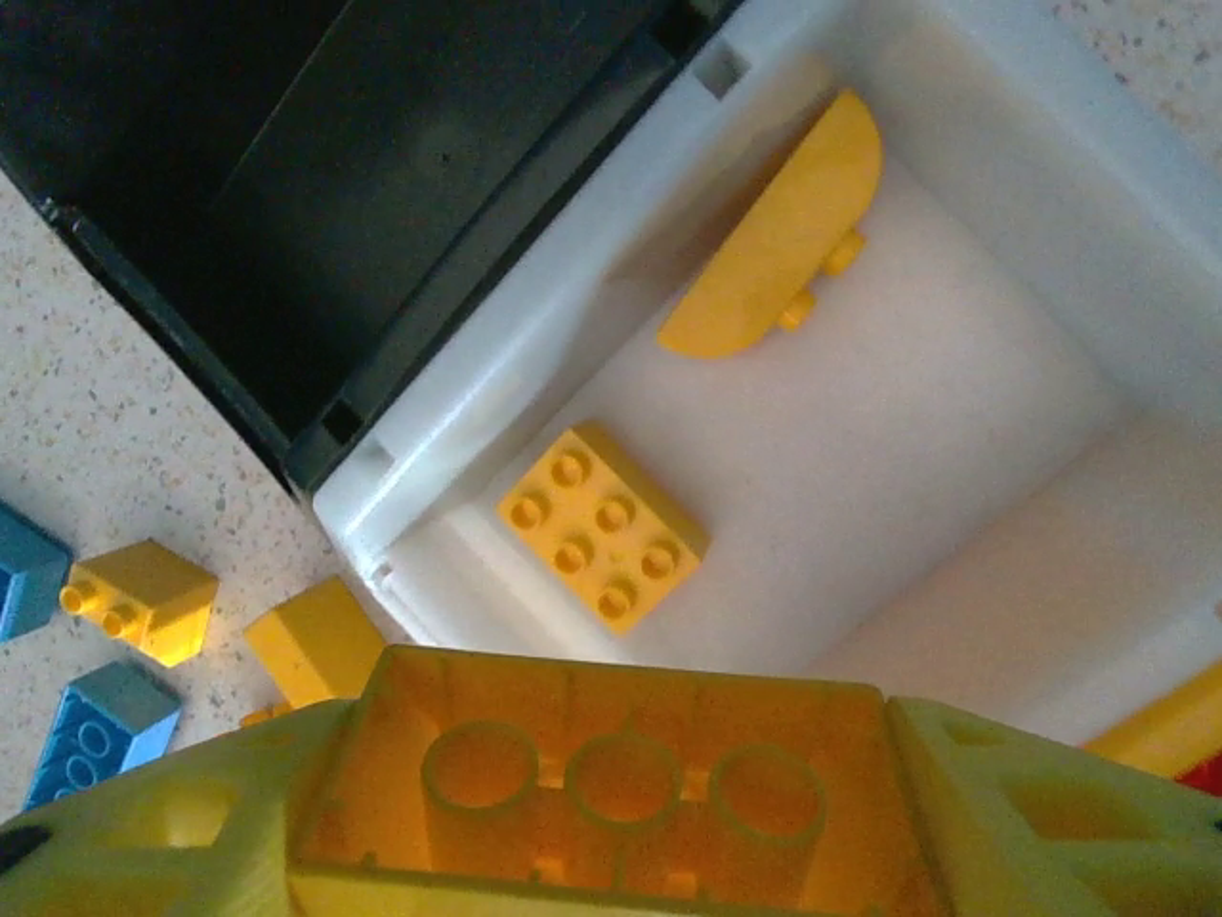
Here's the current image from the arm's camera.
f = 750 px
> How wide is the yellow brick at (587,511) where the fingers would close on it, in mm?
Roughly 47 millimetres
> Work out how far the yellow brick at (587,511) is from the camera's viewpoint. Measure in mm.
Roughly 192 millimetres
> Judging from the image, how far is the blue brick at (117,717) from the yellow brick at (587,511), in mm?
Roughly 184 millimetres
